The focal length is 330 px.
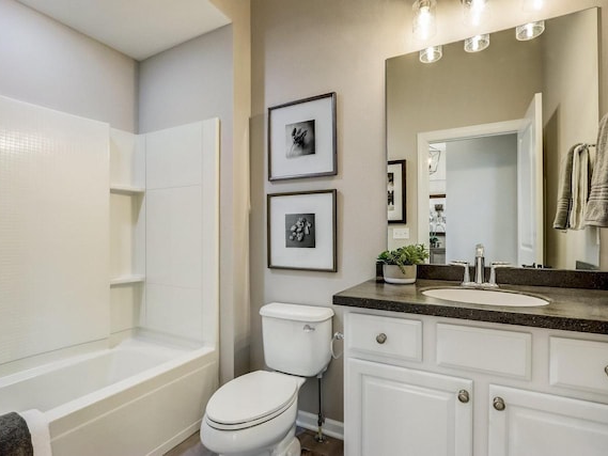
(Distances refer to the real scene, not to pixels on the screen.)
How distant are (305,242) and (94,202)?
1364mm

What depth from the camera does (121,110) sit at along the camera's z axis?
2.42 meters

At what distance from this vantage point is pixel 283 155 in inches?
80.3

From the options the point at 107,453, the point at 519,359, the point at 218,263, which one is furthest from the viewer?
the point at 218,263

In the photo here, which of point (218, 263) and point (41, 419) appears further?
point (218, 263)

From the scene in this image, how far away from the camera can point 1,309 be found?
1.73m

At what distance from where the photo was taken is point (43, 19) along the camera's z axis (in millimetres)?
2009

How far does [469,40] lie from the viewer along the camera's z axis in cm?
155

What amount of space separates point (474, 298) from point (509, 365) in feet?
1.31

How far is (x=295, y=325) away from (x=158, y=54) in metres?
2.15

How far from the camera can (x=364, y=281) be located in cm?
176

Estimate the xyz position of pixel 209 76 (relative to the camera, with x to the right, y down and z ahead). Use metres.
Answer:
(-0.61, -0.98, 2.14)

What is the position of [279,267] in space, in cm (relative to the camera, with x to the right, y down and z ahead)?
(-15, 25, 205)

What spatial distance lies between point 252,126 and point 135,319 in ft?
5.42

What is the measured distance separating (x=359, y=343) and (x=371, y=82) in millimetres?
1349

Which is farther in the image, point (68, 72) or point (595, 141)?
point (68, 72)

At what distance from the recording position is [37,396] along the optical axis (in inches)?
69.6

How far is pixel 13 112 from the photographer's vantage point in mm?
1768

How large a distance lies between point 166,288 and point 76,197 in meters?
0.80

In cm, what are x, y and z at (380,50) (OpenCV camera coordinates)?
(41, -95, 175)

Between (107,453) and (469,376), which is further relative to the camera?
(107,453)

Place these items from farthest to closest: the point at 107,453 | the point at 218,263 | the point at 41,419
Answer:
the point at 218,263 > the point at 107,453 > the point at 41,419

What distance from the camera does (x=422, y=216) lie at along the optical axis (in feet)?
5.54
